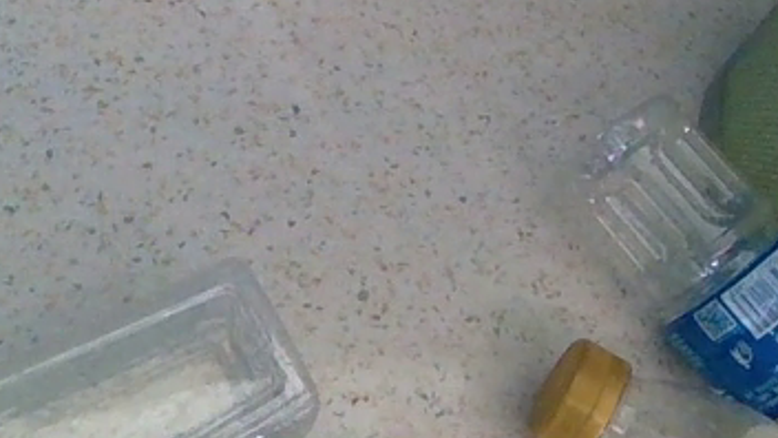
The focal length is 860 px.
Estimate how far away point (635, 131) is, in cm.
32.8
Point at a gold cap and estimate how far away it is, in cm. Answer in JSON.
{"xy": [586, 386], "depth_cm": 28.4}
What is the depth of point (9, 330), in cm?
28.8
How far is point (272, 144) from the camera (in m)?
0.353
